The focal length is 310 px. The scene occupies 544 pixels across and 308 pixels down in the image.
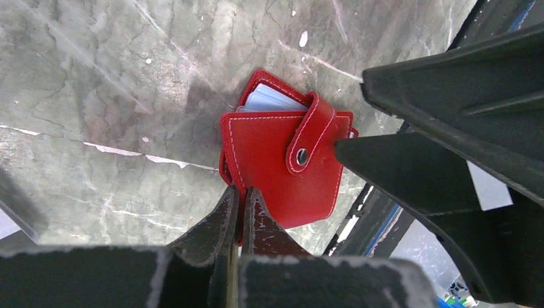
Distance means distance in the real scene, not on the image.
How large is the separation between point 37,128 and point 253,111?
0.09 meters

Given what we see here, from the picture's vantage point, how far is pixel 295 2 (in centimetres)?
15.5

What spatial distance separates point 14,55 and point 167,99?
0.06m

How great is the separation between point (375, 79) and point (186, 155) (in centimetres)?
9.8

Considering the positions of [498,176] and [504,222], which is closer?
[498,176]

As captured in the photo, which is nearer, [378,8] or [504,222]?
[504,222]

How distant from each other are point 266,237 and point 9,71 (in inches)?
4.19

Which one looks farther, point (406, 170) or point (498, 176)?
point (406, 170)

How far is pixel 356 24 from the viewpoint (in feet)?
0.60

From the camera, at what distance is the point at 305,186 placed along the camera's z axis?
0.616ft

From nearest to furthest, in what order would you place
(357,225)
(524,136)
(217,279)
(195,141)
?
(217,279) < (524,136) < (195,141) < (357,225)

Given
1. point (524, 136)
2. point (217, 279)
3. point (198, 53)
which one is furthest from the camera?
point (198, 53)

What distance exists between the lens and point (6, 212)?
11.3 centimetres

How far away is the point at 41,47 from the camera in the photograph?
0.11m

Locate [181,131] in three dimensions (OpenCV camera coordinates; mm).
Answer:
(-45, -11, 153)

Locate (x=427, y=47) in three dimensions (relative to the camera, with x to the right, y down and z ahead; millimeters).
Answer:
(113, -78, 232)

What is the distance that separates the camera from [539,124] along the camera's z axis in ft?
0.34

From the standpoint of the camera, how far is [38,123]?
0.384 ft

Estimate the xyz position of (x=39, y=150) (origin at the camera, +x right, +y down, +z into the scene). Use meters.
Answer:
(-0.094, -0.001, 0.121)

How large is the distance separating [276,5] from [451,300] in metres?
0.69

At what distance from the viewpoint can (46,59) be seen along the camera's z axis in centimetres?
10.9

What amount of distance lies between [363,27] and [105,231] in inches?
7.23

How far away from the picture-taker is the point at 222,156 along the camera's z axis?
160mm
